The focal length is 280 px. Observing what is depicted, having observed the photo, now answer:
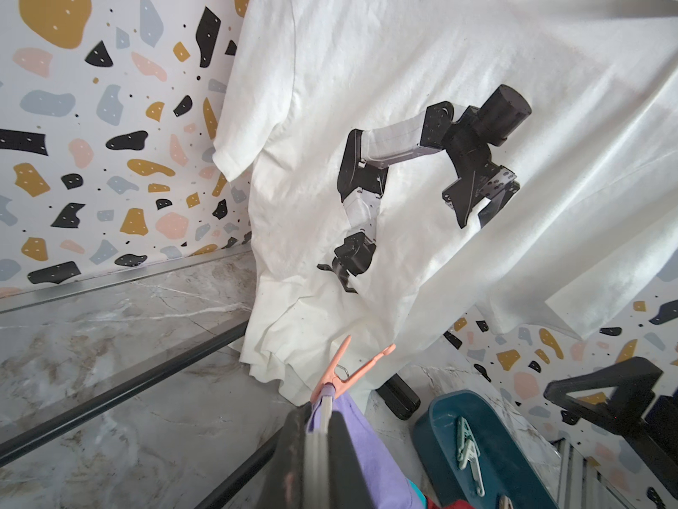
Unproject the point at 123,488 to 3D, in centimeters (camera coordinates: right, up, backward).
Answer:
(-22.8, -23.1, -27.5)

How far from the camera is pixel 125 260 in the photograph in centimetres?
45.2

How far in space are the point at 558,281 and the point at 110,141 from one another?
1.712ft

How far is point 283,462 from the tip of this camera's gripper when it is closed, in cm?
2.9

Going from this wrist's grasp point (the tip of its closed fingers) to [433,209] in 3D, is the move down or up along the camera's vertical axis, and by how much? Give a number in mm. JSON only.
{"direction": "up", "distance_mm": 98}

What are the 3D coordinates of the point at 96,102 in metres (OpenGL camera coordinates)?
(-0.272, 0.159, -0.306)

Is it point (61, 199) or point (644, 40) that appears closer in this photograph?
point (644, 40)

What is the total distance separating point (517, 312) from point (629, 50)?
0.225 m

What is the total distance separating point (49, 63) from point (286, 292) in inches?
14.10

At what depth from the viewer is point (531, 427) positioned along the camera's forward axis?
63.4cm

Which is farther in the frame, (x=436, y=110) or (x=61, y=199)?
(x=61, y=199)

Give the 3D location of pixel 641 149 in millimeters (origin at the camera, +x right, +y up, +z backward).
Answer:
(231, 75, -240)

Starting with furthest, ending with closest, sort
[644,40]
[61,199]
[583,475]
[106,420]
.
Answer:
[583,475] → [61,199] → [106,420] → [644,40]

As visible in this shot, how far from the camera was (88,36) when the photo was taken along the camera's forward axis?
0.273 meters

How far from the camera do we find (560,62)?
0.813 feet

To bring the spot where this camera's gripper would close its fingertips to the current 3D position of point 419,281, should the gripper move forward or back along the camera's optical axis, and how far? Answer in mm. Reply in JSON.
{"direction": "forward", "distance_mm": 242}

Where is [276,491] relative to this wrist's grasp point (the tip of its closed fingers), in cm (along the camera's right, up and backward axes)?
(-0.6, 0.7, 3.6)

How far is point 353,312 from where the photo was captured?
1.439 ft

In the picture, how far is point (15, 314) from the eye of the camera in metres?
0.340

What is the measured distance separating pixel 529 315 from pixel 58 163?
55.9 cm

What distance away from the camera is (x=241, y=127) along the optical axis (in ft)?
1.011

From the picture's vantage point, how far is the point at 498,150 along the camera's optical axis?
10.82 inches

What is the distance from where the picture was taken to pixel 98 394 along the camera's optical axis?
32.0cm

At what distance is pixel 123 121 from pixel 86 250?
191 millimetres

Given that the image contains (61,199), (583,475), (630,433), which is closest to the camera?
(630,433)

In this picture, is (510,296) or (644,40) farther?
(510,296)

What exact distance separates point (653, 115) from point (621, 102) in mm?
22
